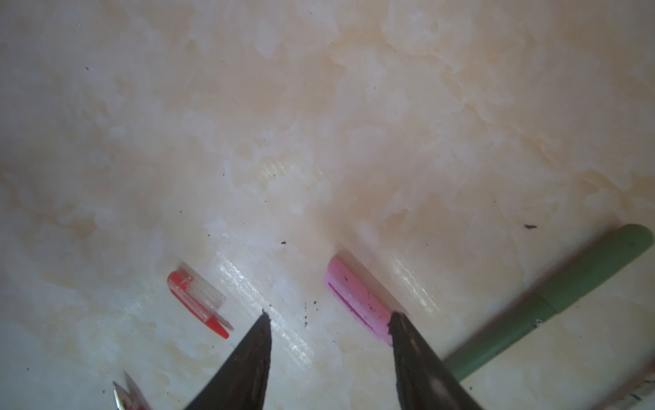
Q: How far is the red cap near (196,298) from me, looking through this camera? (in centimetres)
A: 15.0 cm.
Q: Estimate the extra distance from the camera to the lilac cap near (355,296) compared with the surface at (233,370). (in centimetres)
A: 6.8 cm.
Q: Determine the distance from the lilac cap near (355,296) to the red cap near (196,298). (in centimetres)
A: 10.5 cm.
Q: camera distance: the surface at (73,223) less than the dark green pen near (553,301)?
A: No.
